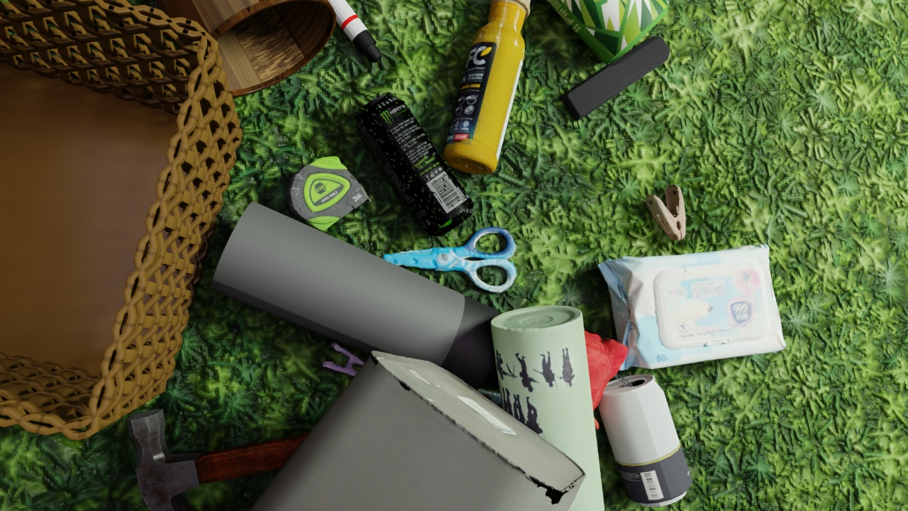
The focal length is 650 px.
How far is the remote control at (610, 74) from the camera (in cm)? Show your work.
Opposite edges: (567, 109), (666, 43)
Actual span across the view ≈ 12.6 cm
Span in pixels = √((666 - 567)² + (109 - 43)²) = 119 px
Depth = focal length · actual span / span in pixels = 650 · 12.6 / 119 = 68.8 cm
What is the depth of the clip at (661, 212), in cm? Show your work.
Opposite edges: (672, 184), (672, 240)
Actual span across the view ≈ 5.8 cm
Span in pixels = 240 - 184 = 56 px
Depth = focal length · actual span / span in pixels = 650 · 5.8 / 56 = 67.3 cm
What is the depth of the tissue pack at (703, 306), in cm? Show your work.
Opposite edges: (613, 317), (775, 294)
Actual span across the view ≈ 16.5 cm
Span in pixels = √((775 - 613)² + (317 - 294)²) = 164 px
Depth = focal length · actual span / span in pixels = 650 · 16.5 / 164 = 65.4 cm
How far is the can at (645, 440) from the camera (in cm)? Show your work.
Opposite edges: (620, 375), (662, 506)
Actual span across the view ≈ 13.4 cm
Span in pixels = √((662 - 620)² + (506 - 375)²) = 138 px
Depth = focal length · actual span / span in pixels = 650 · 13.4 / 138 = 63.1 cm
